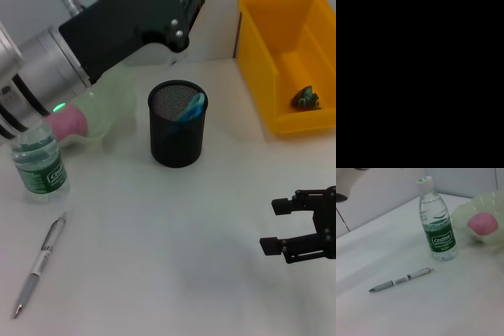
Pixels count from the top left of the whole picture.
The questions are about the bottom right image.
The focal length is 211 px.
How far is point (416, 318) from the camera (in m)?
0.366
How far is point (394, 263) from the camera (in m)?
0.532
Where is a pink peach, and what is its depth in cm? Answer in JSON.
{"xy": [482, 224], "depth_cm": 45.5}
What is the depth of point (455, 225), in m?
0.493
